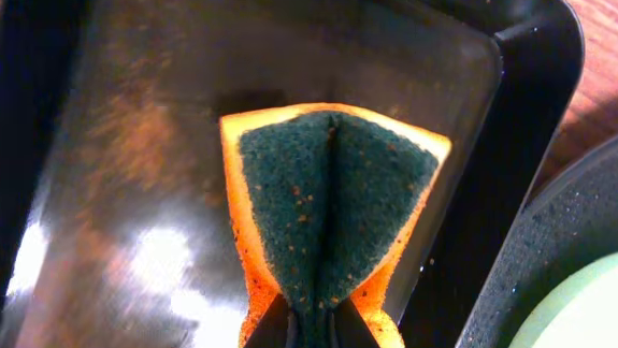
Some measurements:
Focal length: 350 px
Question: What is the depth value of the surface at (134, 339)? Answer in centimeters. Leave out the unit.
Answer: 15.9

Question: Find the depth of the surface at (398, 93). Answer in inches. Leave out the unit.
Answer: 6.3

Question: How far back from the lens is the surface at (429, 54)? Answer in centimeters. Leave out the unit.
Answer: 15.9

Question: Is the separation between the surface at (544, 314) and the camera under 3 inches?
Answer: no

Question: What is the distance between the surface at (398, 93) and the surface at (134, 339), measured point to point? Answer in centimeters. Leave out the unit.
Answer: 16.6

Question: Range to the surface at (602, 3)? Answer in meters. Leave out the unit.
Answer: 0.172

